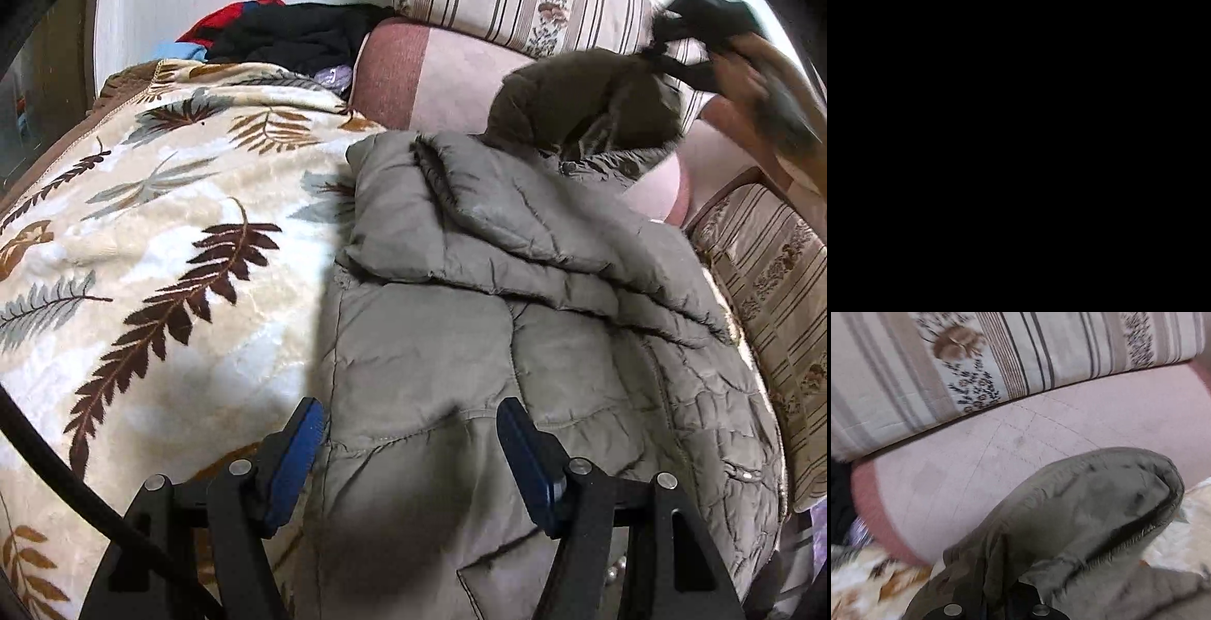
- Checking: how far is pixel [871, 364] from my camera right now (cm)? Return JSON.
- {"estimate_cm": 22.3}
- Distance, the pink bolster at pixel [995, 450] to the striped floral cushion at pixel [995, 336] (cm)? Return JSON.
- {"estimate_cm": 15.5}
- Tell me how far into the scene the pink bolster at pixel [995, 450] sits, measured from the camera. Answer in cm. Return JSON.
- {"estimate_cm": 31.0}
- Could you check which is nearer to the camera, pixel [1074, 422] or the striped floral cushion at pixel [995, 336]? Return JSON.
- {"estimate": "striped floral cushion at pixel [995, 336]"}
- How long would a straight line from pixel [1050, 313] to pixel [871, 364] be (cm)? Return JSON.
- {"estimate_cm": 23.4}
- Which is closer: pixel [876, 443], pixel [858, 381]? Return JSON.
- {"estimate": "pixel [858, 381]"}
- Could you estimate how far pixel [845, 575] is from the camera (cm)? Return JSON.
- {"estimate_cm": 32.2}
